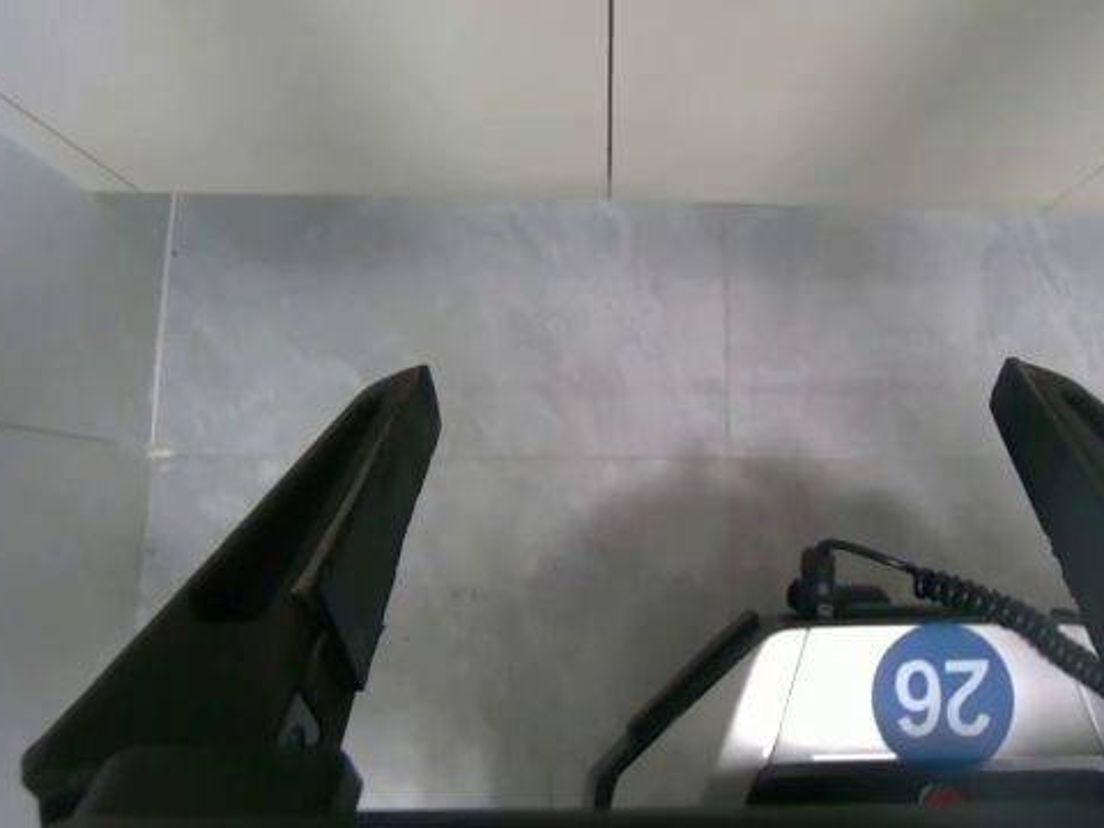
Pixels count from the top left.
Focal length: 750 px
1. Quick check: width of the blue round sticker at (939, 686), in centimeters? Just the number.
9.8
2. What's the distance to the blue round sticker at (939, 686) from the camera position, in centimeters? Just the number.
50.0
